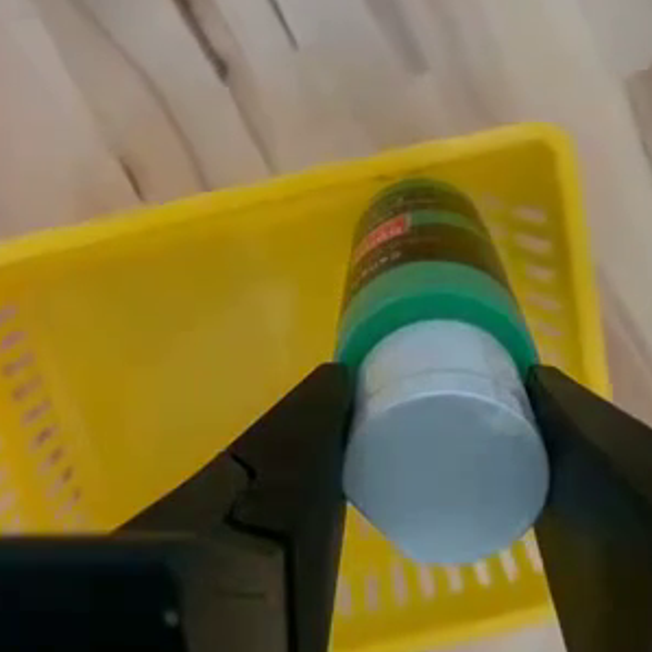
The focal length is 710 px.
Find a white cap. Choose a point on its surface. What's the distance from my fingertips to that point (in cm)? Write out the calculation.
Where the fingertips would meet: at (437, 394), depth ≈ 10.9 cm
White cap: at (443, 456), depth ≈ 8.6 cm
Forward = object depth - fingertip depth = 8.6 - 10.9 = -2.3 cm
Right of the fingertips ≈ -0.1 cm
Down from the fingertips ≈ 0.4 cm
Total distance = √(forward² + right² + down²) = √((-2.3)² + (-0.1)² + 0.4²) = 2.3 cm
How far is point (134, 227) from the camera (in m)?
0.15
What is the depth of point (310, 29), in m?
0.19
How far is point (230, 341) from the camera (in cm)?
20.4
